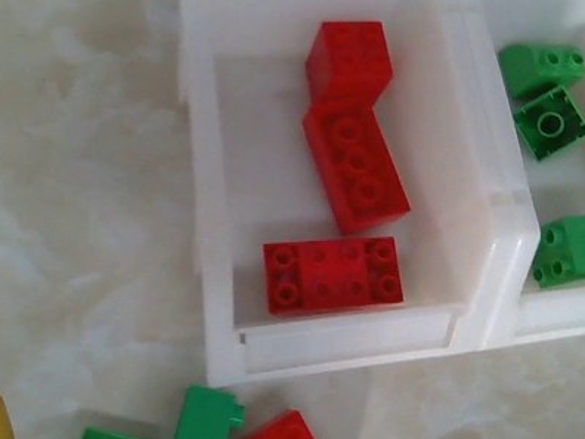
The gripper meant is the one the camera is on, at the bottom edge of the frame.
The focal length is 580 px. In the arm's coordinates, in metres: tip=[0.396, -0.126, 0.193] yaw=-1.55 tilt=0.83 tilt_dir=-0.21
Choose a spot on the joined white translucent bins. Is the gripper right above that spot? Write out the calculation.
Joined white translucent bins: at (341, 343)
Spot straight below the gripper: (206, 422)
Error right in the image ≈ 0.053 m
Error up in the image ≈ 0.031 m
Image right, in the arm's axes = (cos(yaw), sin(yaw)) = (cos(-1.55), sin(-1.55)) = (0.021, -1.000)
Image up, in the arm's axes = (-sin(yaw), cos(yaw)) = (1.000, 0.021)
Move = error right * image right + error up * image up = 0.053 * (0.021, -1.000) + 0.031 * (1.000, 0.021) = (0.032, -0.052) m
New position = tip + move = (0.396, -0.126) + (0.032, -0.052) = (0.428, -0.178) m
Distance to move = sqrt(0.032^2 + (-0.052)^2) = 0.061 m
Lined up (within 0.02 m)? 0.061 >= 0.02, so no
